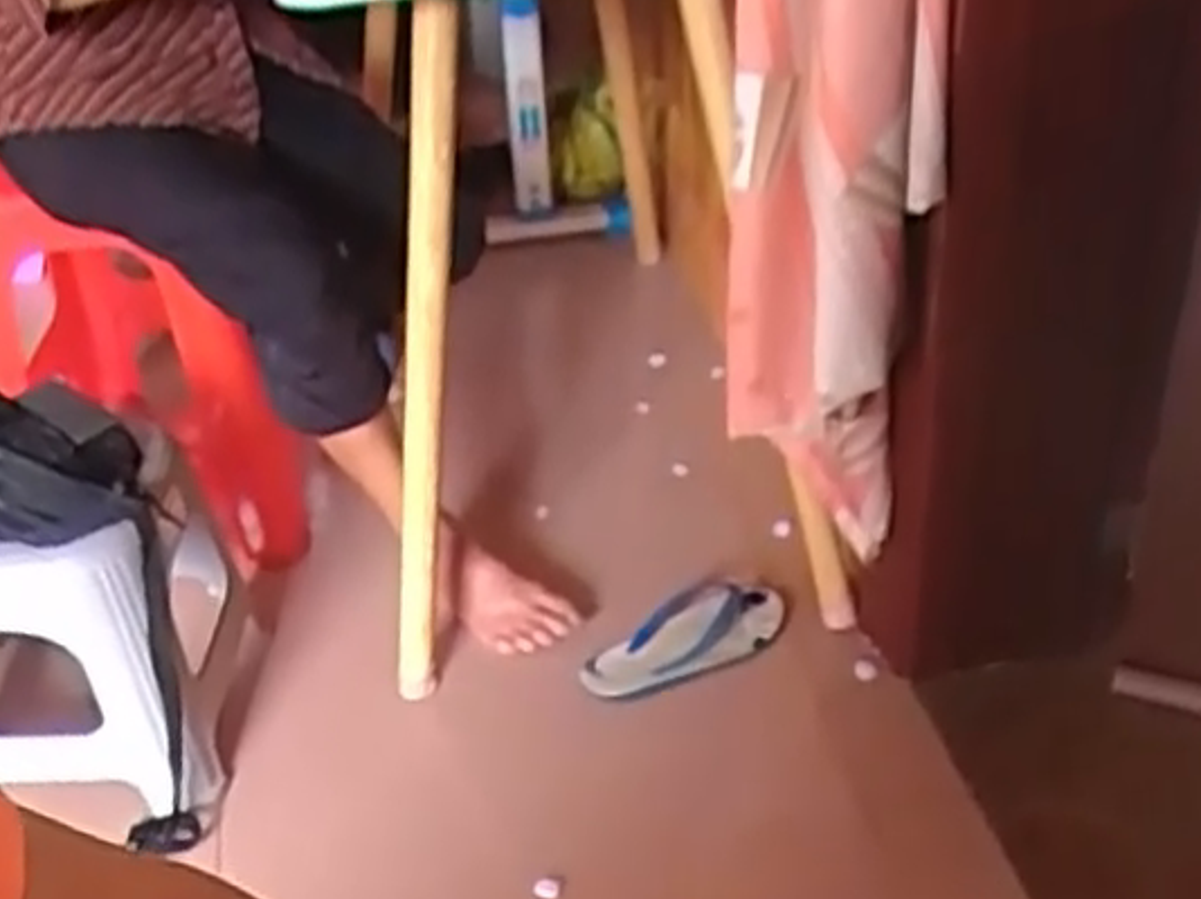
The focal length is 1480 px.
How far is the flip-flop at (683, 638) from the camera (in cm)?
161.3
